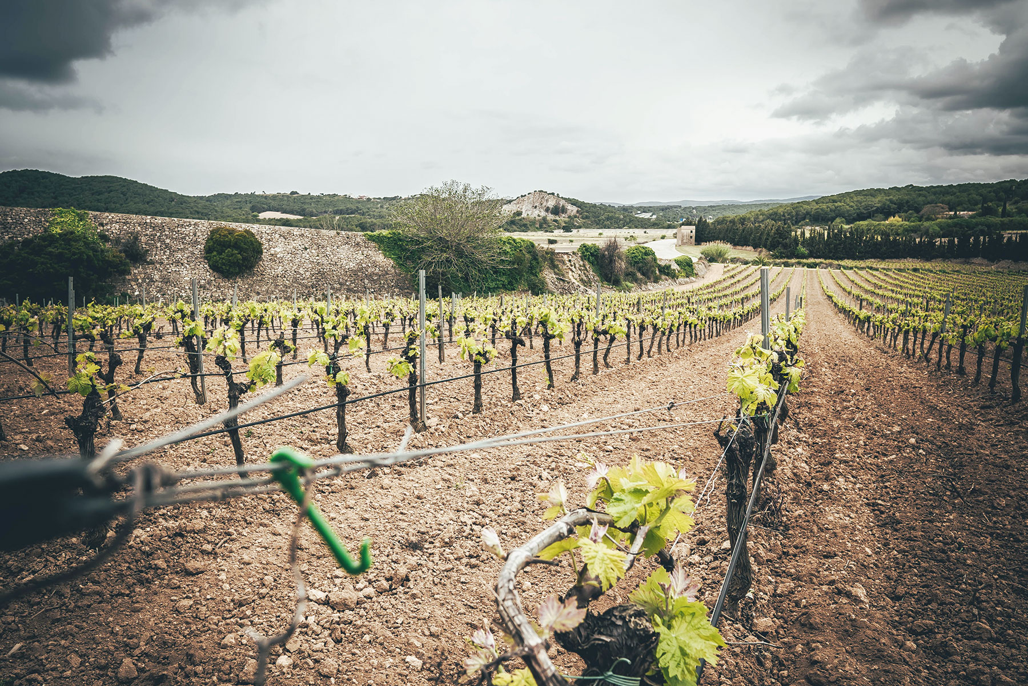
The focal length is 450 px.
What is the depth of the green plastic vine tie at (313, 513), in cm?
104.3
